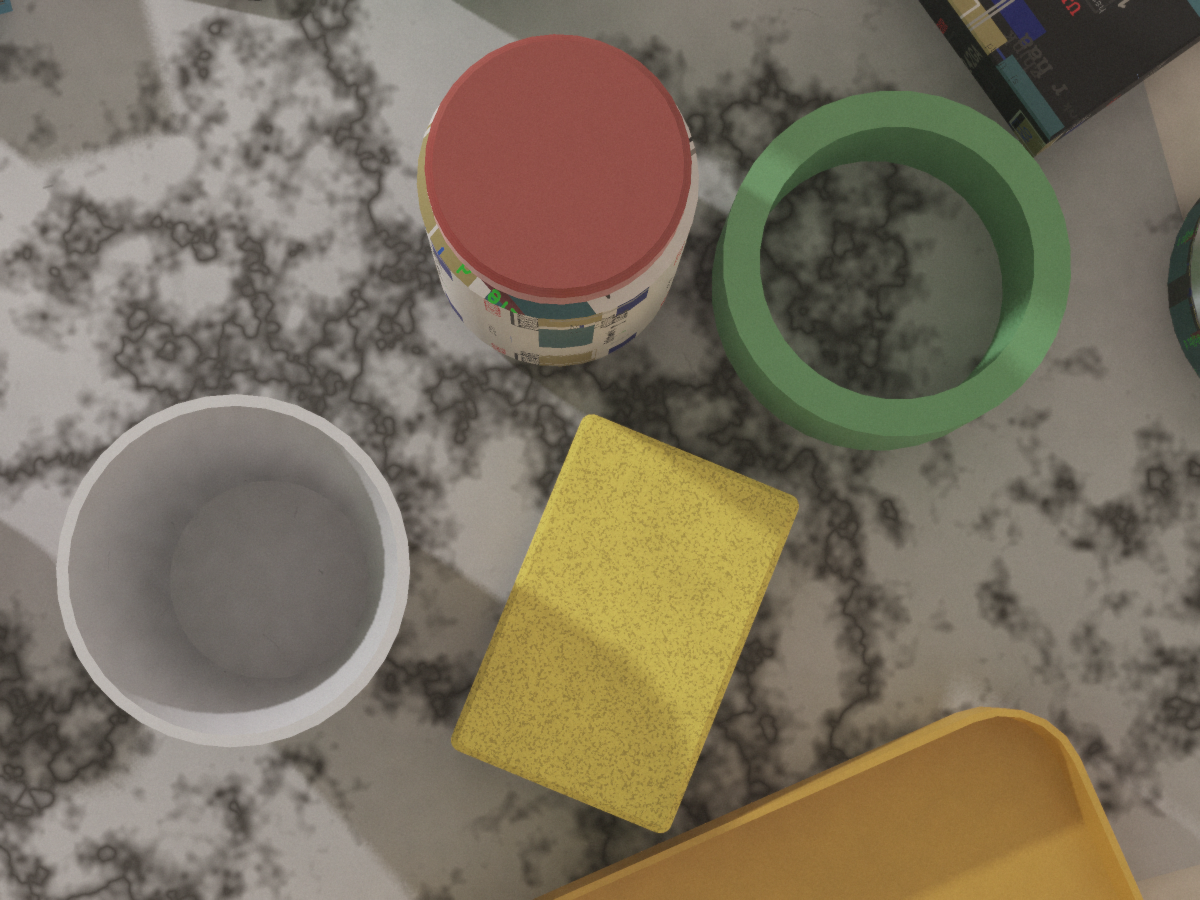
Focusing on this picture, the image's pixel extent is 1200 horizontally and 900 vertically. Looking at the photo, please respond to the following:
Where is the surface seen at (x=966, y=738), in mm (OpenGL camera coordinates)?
(106, -84, -717)

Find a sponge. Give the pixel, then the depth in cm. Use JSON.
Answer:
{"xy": [625, 623], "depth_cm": 68.5}

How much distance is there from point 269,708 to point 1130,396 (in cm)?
26.7

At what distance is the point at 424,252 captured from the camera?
72.9 cm

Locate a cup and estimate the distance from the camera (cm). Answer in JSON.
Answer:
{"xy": [233, 570], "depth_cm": 71.6}

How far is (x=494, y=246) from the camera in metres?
0.601

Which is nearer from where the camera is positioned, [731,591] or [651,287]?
[651,287]

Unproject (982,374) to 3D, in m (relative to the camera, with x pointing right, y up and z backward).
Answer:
(0.105, 0.021, -0.681)

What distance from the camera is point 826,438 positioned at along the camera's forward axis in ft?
2.352

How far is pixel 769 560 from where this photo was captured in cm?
68.8

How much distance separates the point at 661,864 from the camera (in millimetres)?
712

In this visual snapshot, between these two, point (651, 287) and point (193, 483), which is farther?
point (193, 483)

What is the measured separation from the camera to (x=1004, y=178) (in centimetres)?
68.5

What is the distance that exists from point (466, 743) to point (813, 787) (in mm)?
98

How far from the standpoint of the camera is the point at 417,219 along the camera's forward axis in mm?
729

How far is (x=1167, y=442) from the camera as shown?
0.729 meters

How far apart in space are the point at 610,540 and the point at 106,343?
0.531ft

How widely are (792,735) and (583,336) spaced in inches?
5.59
